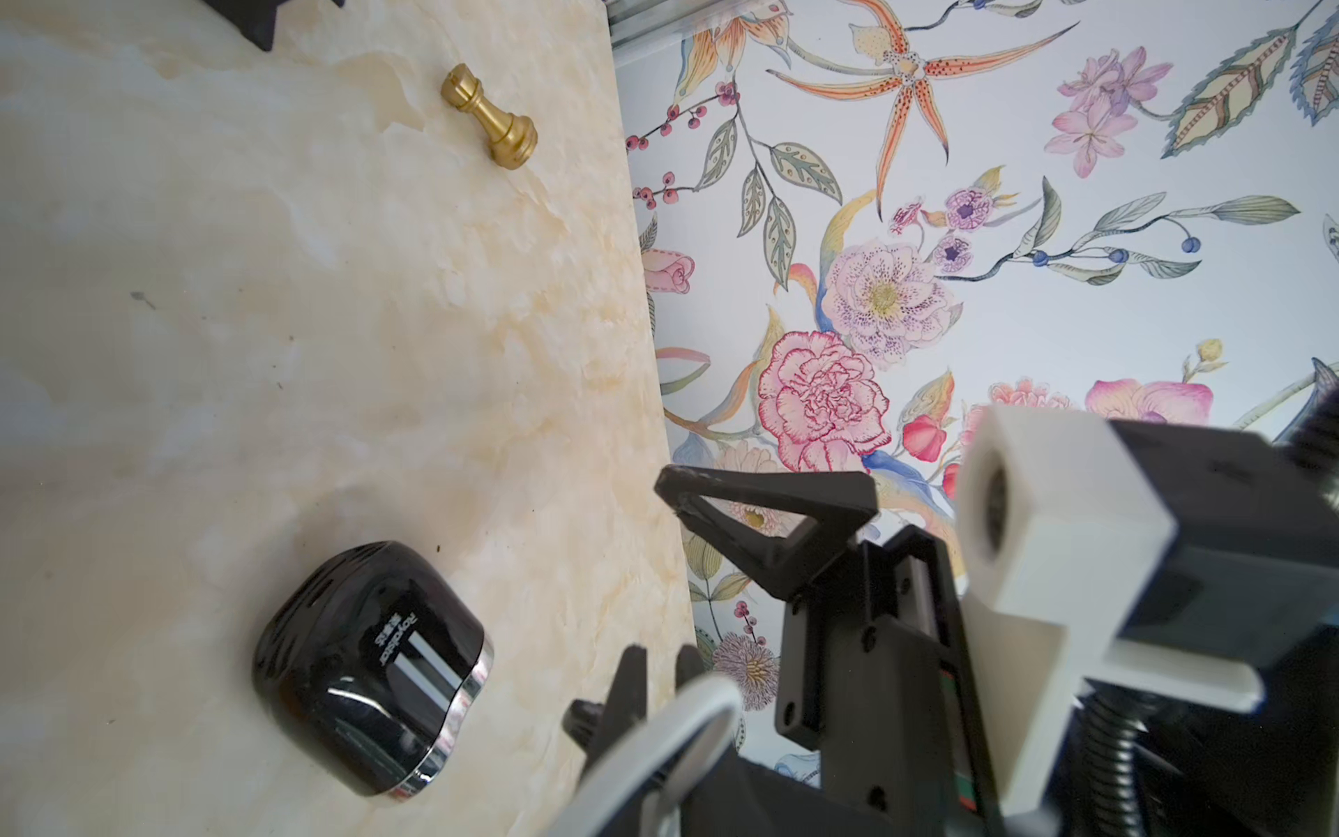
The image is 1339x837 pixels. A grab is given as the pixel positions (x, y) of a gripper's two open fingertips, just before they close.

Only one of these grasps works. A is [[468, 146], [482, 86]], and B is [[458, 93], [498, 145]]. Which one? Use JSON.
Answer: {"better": "A", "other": "too_narrow"}

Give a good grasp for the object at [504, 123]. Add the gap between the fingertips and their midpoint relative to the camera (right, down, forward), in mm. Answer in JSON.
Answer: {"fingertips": [[423, 31], [524, 193]], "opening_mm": 82, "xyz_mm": [-98, -144, 252]}

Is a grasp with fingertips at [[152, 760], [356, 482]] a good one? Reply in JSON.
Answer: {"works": false, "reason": "slips"}

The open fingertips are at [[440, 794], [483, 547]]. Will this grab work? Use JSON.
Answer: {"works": false, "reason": "slips"}

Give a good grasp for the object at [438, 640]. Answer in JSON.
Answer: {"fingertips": [[271, 811], [425, 554]]}

